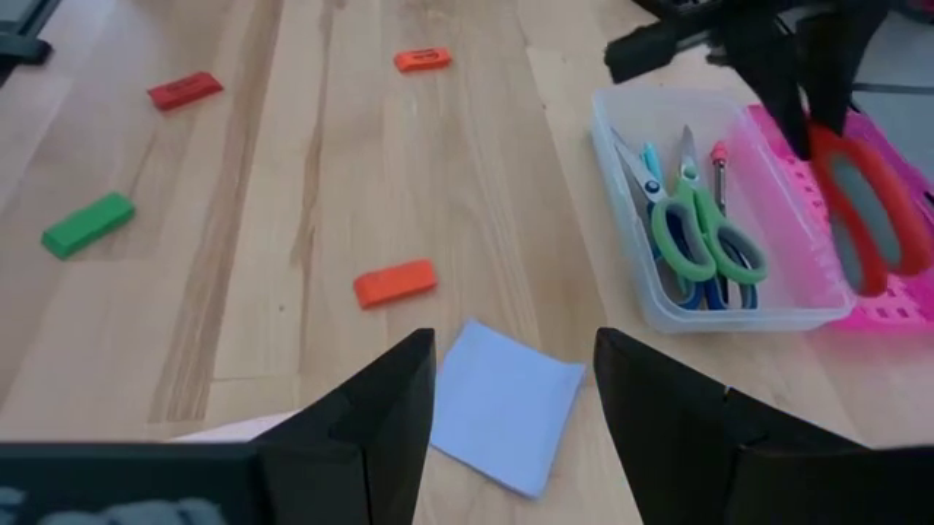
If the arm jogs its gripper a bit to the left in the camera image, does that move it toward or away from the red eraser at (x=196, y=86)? toward
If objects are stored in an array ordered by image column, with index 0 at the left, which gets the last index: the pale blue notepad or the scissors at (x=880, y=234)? the scissors
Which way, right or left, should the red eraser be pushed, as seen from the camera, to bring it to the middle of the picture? right
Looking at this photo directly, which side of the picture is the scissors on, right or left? right
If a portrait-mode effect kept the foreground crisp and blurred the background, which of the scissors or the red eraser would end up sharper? the scissors
